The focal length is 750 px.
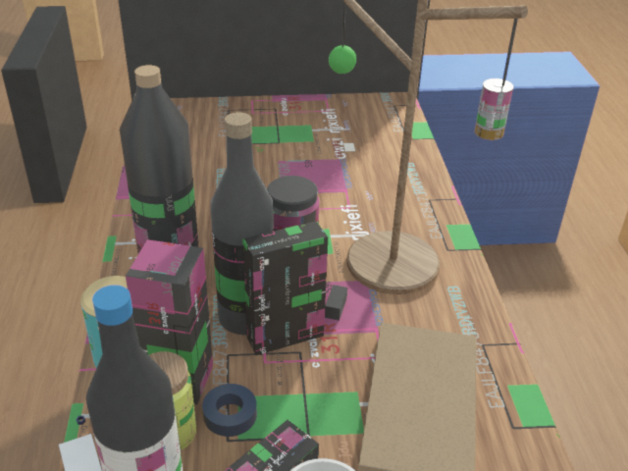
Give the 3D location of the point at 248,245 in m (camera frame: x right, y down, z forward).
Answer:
(-0.076, 0.012, 0.874)

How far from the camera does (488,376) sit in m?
0.947

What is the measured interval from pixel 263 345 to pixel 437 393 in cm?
22.3

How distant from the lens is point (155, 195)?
968mm

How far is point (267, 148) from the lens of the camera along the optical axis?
1.369m

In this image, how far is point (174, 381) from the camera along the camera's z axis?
781mm

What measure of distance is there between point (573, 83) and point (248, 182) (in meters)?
1.470

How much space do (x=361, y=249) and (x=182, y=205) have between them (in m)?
0.282

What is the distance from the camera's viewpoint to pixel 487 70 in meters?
2.128

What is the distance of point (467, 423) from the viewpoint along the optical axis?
856mm

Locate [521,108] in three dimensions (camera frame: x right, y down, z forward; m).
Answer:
(0.567, -0.348, 2.088)

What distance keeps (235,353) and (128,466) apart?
303mm

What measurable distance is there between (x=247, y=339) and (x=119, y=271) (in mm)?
238

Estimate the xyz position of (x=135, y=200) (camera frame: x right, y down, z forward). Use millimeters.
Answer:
(-235, -46, 985)

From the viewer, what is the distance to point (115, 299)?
597 millimetres

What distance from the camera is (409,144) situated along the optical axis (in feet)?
3.232

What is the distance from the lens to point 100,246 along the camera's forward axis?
232.3 cm

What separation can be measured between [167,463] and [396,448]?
26.2 centimetres
